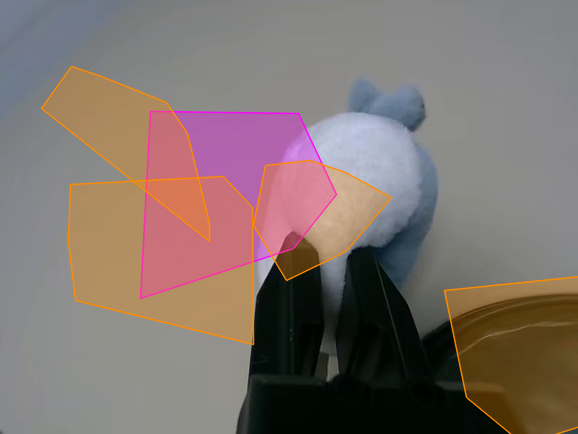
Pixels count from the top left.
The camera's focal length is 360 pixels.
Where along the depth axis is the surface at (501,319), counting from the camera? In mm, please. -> About 168 millimetres.
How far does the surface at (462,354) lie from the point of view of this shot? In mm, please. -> The depth is 166 millimetres.
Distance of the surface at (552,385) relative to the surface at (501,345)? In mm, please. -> About 22 millimetres apart.
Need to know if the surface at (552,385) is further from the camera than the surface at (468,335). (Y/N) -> N
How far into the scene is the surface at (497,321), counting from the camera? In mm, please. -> That's 169 millimetres.
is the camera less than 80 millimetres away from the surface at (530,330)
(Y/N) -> N
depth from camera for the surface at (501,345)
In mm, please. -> The camera is 163 millimetres from the surface at (501,345).
